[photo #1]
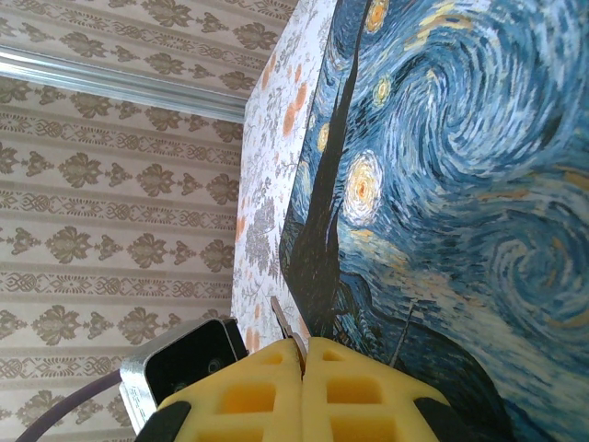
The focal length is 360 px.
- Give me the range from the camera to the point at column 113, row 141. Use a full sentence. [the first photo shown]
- The camera sees the point at column 113, row 141 at a depth of 70.7 cm.
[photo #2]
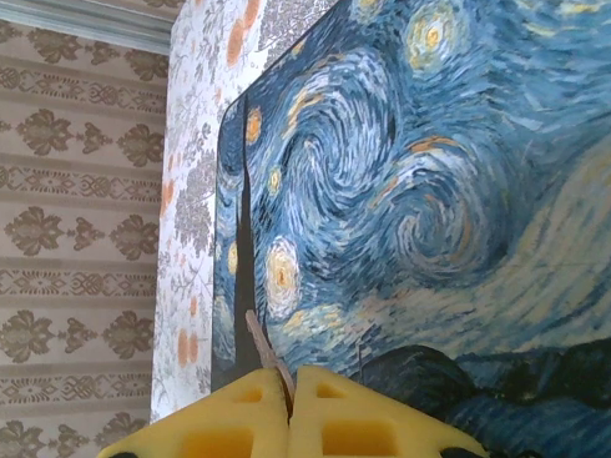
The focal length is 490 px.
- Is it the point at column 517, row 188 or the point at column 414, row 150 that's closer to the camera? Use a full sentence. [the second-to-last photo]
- Between the point at column 414, row 150 and the point at column 517, row 188, the nearer to the camera turns out to be the point at column 517, row 188.
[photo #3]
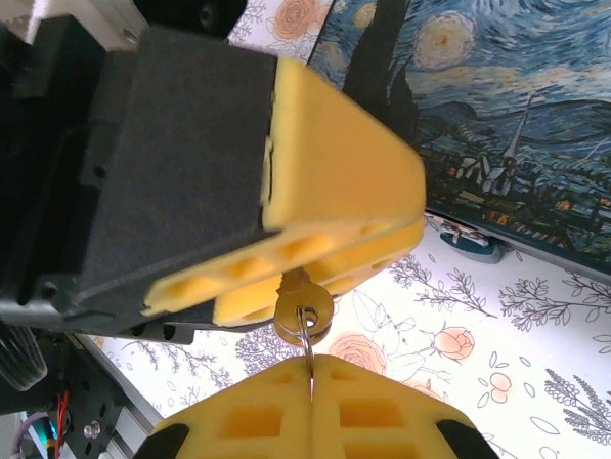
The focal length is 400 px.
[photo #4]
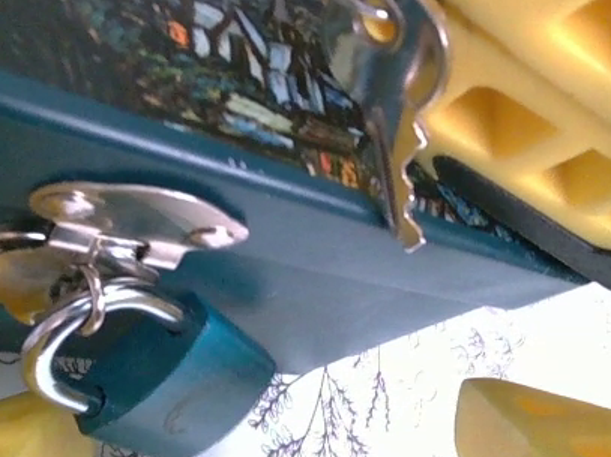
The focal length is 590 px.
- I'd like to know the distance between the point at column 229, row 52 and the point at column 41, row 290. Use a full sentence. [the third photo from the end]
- The direct distance between the point at column 229, row 52 and the point at column 41, row 290 works out to 44.1 cm.
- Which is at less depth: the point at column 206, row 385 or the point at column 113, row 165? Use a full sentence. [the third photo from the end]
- Checking the point at column 206, row 385 against the point at column 113, row 165, the one with less depth is the point at column 206, row 385.
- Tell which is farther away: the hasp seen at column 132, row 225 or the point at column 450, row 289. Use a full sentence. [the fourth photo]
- When the hasp seen at column 132, row 225 and the point at column 450, row 289 are compared by camera distance, the farther is the point at column 450, row 289.
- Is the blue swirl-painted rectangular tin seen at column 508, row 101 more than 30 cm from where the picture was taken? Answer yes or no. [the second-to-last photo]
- No.
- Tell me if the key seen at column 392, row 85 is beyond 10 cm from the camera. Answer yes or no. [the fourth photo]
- No.
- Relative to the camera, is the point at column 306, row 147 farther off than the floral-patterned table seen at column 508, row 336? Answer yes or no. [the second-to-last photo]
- No.
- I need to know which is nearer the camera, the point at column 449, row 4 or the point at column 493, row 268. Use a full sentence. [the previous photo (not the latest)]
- Comparing the point at column 449, row 4 with the point at column 493, row 268, the nearer to the camera is the point at column 449, row 4.
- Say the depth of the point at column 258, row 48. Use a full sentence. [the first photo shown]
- In camera coordinates, the point at column 258, row 48 has a depth of 61.4 cm.
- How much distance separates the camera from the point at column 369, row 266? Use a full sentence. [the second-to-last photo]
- Judging by eye, the point at column 369, row 266 is 10.7 cm from the camera.
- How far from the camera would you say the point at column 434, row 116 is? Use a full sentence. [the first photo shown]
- Seen from the camera, the point at column 434, row 116 lies at a depth of 8.5 cm.
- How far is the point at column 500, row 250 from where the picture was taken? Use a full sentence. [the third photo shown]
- The z-distance from the camera to the point at column 500, row 250 is 19.4 cm.
